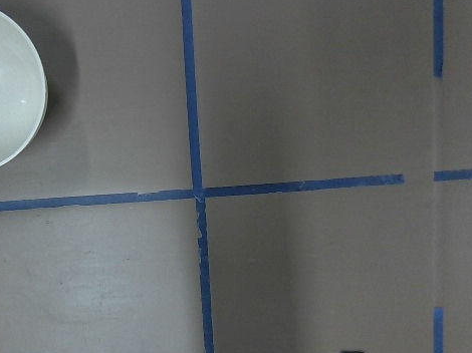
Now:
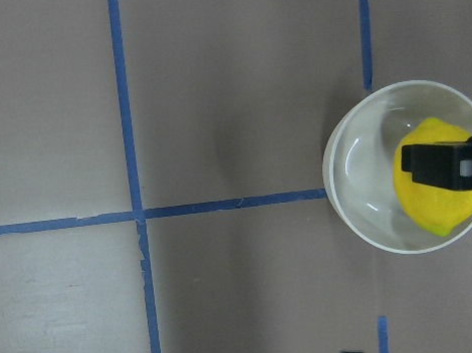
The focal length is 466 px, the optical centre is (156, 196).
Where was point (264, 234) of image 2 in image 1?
[323, 218]
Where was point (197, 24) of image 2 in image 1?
[267, 5]
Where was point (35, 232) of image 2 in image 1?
[96, 205]
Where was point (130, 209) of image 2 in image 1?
[190, 186]
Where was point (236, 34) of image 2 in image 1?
[306, 17]
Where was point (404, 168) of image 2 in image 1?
moved
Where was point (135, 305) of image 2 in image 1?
[189, 282]
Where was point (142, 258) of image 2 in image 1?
[199, 236]
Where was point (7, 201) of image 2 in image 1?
[71, 173]
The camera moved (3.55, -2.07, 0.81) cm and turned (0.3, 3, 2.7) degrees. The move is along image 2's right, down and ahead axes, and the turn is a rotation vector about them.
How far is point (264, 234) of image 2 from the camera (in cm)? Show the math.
In image 1: (323, 218)
Lens distortion: small
With the camera's turn undone = (323, 218) rotated by (-0.3, -3, -2.7) degrees = (297, 213)
Parallax in x = 297 − 264 = 33 px
Pixels from centre = 297 − 156 = 141 px
Depth = (focal length × move right − pixels from centre × move ahead) / parallax = (466 × 3.55 − 141 × 0.81) / 33 = (1654.3 − 114.21) / 33 = 1540.09 / 33 = 46.7 cm
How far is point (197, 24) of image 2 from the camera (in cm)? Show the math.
In image 1: (267, 5)
Lens distortion: small
With the camera's turn undone = (267, 5) rotated by (-0.3, -3, -2.7) degrees = (232, 5)
Parallax in x = 232 − 197 = 35 px
Pixels from centre = 232 − 156 = 76 px
Depth = (focal length × move right − pixels from centre × move ahead) / parallax = (466 × 3.55 − 76 × 0.81) / 35 = (1654.3 − 61.56) / 35 = 1592.74 / 35 = 45.5 cm
